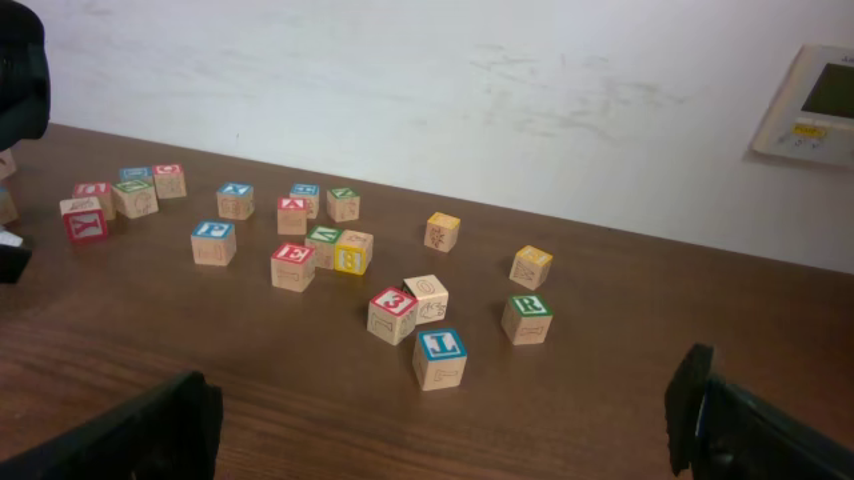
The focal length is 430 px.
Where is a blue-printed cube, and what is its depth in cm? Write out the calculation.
Pixel: (211, 239)
Edges: (213, 222), (213, 264)
Apparent size = 264 - 222 = 42 px
True size ~ 4.1 cm
Depth = focal length * true size / apparent size = 430 * 4.1 / 42 = 42.0 cm
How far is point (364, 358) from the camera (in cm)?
33.6
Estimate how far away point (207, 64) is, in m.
0.59
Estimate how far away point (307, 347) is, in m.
0.34
